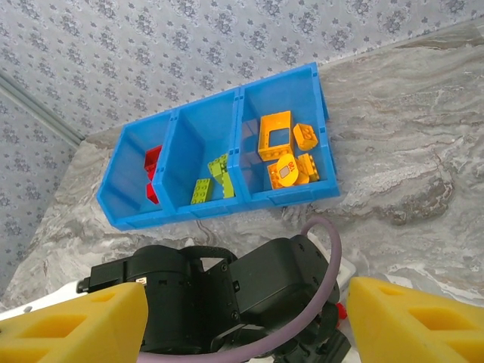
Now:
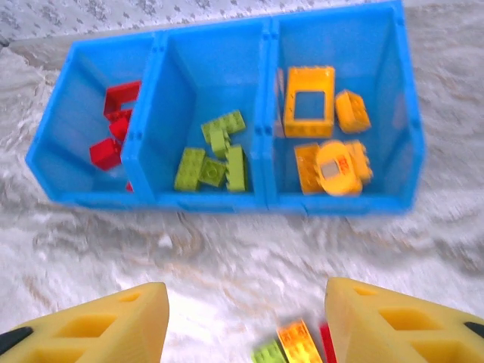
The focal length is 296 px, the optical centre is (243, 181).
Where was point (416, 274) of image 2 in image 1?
[361, 231]
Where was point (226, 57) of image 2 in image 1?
[219, 115]
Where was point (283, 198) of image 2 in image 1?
[255, 194]
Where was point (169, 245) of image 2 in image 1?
[192, 244]
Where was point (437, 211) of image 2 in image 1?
[372, 188]
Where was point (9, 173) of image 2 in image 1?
[86, 218]
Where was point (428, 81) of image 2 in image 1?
[361, 105]
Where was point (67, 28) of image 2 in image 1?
[122, 120]
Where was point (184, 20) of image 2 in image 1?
[197, 100]
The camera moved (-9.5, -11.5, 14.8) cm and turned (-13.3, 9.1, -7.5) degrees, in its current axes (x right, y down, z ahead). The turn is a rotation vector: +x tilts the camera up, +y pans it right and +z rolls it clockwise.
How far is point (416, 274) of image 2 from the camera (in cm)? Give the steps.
Same point in image 1: (361, 231)
Lens distortion: small
Without the rotation = (361, 231) rotated by (13.3, -9.1, 7.5) degrees = (305, 172)
Shift in x = 305 - 416 = -111 px
Pixels from centre = 305 - 243 = 62 px
Depth = (focal length · move right - pixels from centre · move ahead) / shift = (296 · (-9.5) - 62 · 14.8) / (-111) = (-2812 - 917.6) / (-111) = -3729.6 / (-111) = 33.6 cm
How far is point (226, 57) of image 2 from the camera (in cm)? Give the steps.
Same point in image 1: (219, 115)
Lens distortion: small
Without the rotation = (219, 115) rotated by (13.3, -9.1, 7.5) degrees = (181, 28)
Shift in x = 181 - 226 = -45 px
Pixels from centre = 181 - 243 = -62 px
Depth = (focal length · move right - pixels from centre · move ahead) / shift = (296 · (-9.5) - (-62) · 14.8) / (-45) = (-2812 - (-917.6)) / (-45) = -1894.4 / (-45) = 42.1 cm
